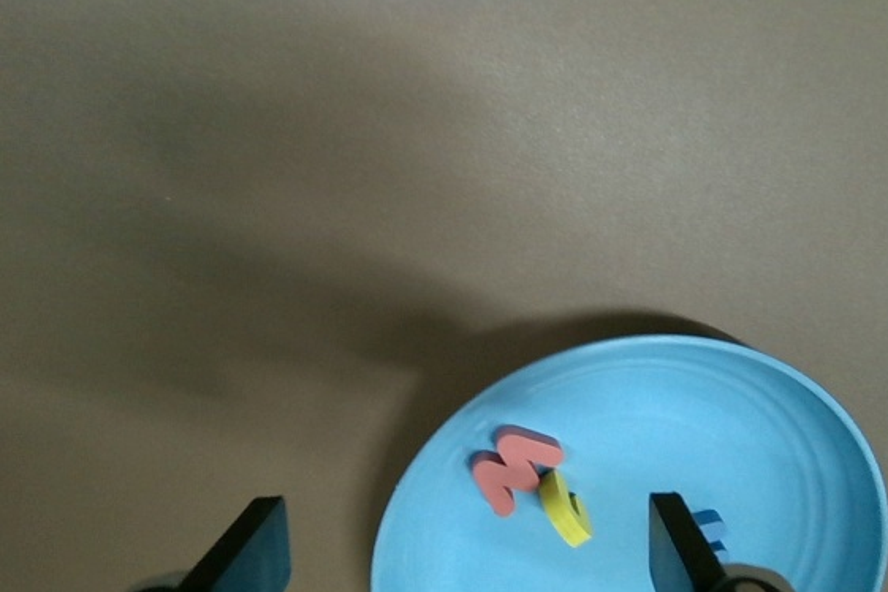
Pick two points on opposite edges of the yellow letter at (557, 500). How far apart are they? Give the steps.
Real size ≈ 2.7 cm
Edge pixels: (542, 477), (585, 541)
Size in the image = √((585 - 542)² + (541 - 477)²) = 77 px
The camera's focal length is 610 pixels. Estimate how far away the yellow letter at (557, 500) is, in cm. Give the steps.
Depth = focal length × real size / size in the image = 610 × 2.7 / 77 = 21.4 cm
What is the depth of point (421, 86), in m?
0.198
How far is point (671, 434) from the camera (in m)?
0.235
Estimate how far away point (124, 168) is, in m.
0.197
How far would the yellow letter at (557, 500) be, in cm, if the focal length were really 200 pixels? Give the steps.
Depth = focal length × real size / size in the image = 200 × 2.7 / 77 = 7.0 cm
